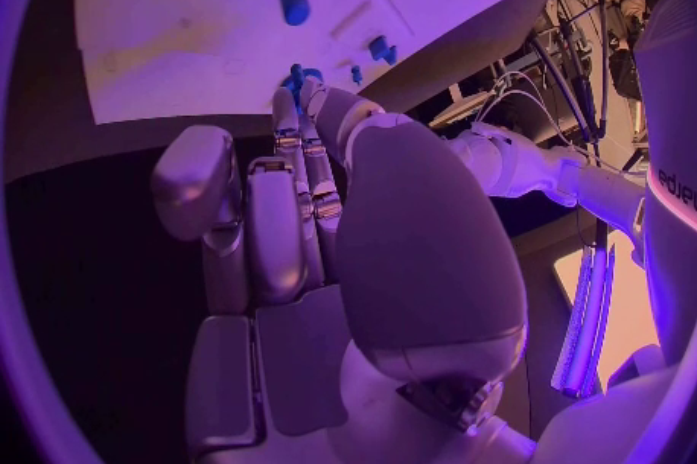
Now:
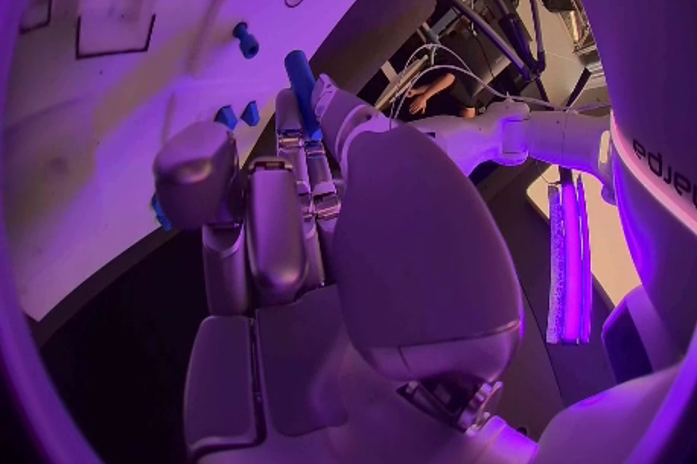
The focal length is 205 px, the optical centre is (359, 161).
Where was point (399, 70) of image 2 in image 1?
[466, 95]
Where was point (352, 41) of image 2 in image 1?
[462, 43]
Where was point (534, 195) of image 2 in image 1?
[561, 270]
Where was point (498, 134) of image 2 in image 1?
[556, 171]
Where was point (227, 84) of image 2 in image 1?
[396, 19]
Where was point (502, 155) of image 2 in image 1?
[555, 191]
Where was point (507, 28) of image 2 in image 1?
[578, 87]
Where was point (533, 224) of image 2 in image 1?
[554, 300]
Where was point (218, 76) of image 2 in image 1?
[397, 9]
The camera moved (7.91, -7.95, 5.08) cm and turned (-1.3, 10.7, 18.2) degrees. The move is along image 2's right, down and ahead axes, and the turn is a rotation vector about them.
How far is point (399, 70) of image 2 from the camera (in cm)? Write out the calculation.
Same point in image 1: (466, 95)
Lens distortion: too large to triangulate
Estimated depth ≈ 161.2 cm
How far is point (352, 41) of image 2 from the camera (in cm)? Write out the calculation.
Same point in image 1: (462, 43)
Lens distortion: too large to triangulate
Estimated depth ≈ 32.3 cm
